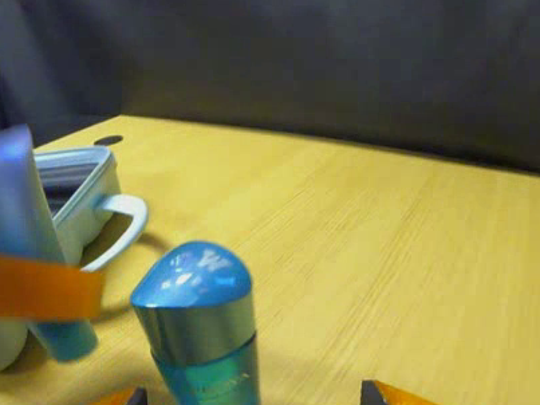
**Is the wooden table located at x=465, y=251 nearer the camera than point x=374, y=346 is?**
Nope

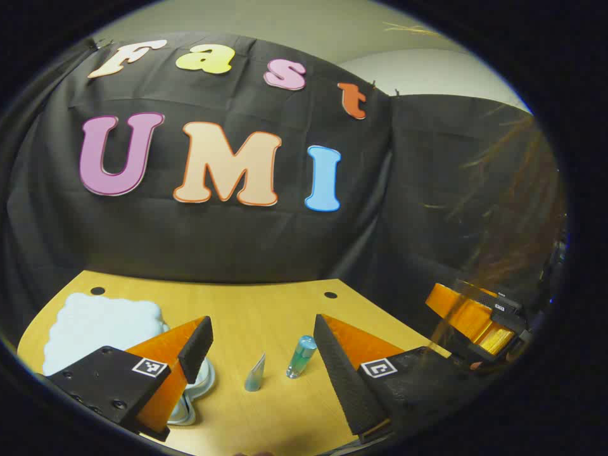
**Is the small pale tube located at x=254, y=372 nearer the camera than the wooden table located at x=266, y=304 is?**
Yep

